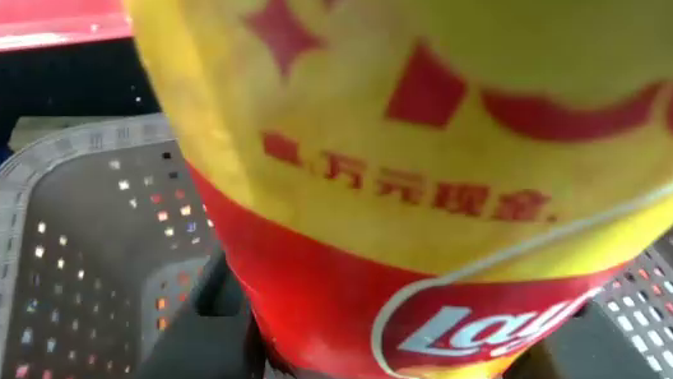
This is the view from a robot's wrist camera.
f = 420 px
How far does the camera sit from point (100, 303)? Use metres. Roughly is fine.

0.19 m

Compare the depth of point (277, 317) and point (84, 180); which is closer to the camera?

point (277, 317)

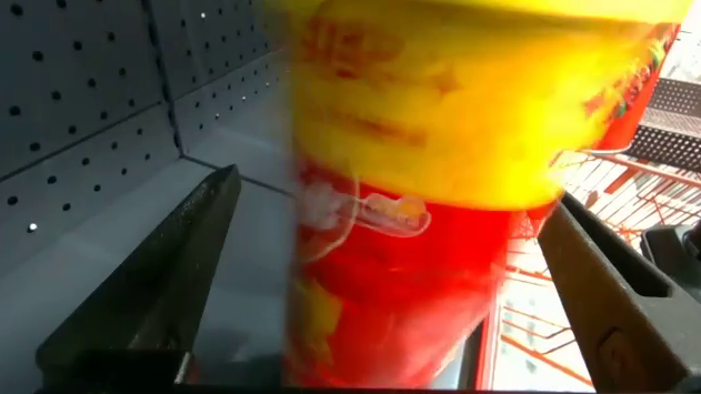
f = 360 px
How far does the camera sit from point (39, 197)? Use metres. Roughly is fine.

0.24 m

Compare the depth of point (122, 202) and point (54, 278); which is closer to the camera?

point (54, 278)

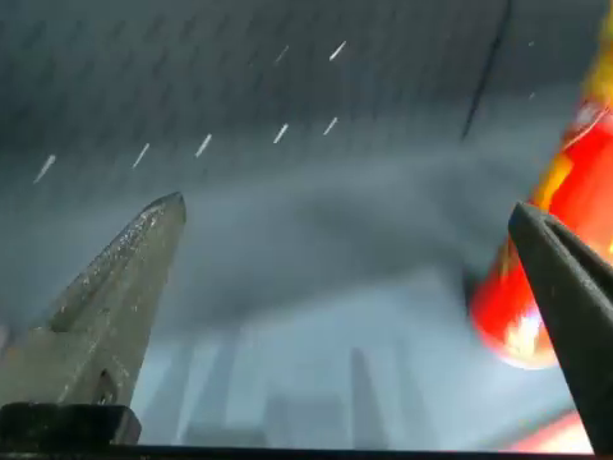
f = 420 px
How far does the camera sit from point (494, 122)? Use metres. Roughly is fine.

0.50 m

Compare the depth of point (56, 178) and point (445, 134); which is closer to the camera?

point (56, 178)

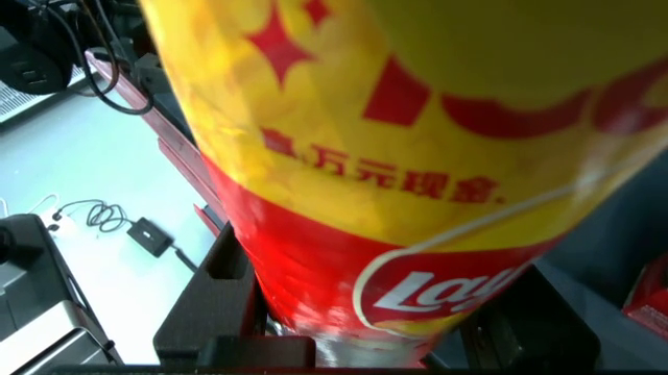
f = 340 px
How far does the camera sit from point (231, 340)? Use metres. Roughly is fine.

0.07 m

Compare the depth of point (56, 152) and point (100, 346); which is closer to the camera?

point (100, 346)

